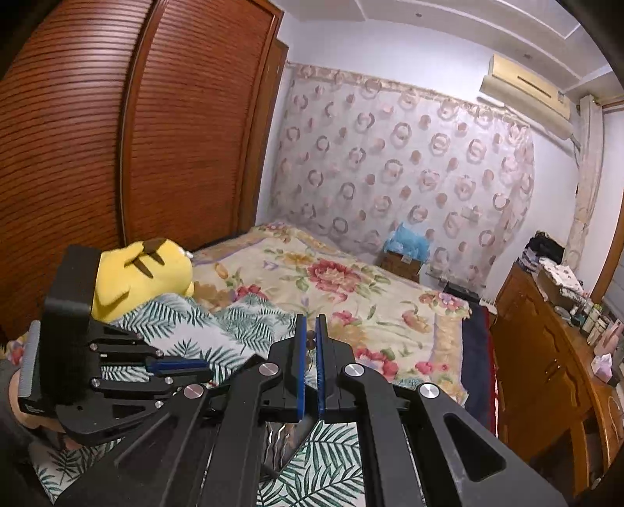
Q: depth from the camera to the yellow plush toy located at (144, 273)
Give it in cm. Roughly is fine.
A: The depth is 61 centimetres.
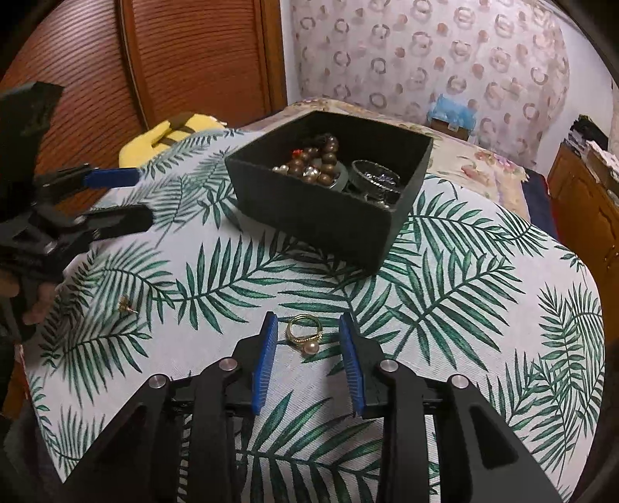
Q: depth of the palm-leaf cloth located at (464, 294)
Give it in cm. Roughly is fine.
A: The depth is 14 centimetres.
